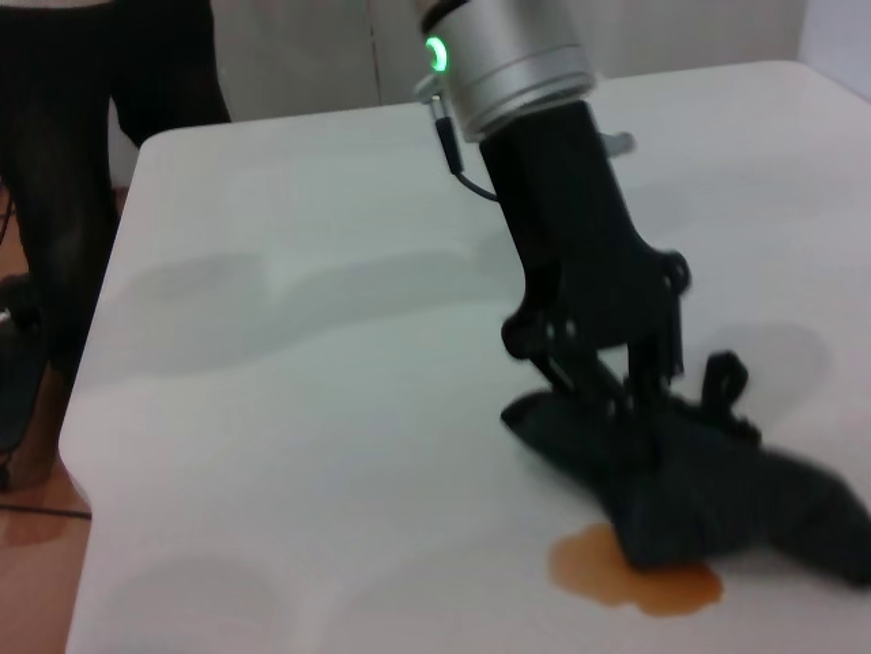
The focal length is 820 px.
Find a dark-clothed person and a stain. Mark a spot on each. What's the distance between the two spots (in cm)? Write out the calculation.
Dark-clothed person: pixel (83, 123), depth ~ 113.8 cm
Stain: pixel (629, 574), depth ~ 32.1 cm
Offset in the image plane ~ 67.9 cm
Depth offset = 113.8 - 32.1 = 81.7 cm
Straight-line distance = sqrt(offset in the image plane**2 + depth offset**2) = sqrt(67.9**2 + 81.7**2) = 106.2 cm
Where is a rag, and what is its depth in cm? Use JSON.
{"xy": [734, 497], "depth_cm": 30.3}
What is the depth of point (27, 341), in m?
1.659
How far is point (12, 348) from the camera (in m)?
1.642
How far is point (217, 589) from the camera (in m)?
0.329
